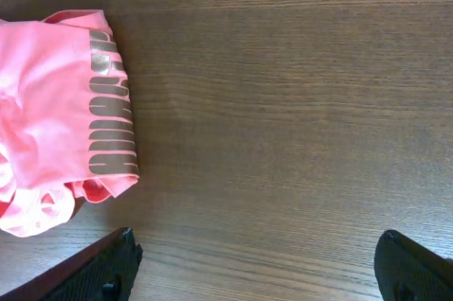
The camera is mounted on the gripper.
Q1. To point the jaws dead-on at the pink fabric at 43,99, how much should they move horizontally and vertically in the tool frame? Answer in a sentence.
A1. It's 20.3cm left and 2.1cm down in the gripper's frame.

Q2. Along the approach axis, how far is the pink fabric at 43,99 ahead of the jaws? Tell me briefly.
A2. About 20.3cm.

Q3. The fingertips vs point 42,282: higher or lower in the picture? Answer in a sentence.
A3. In the picture, the fingertips appear higher than point 42,282.

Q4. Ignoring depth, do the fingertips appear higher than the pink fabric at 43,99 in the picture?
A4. No.

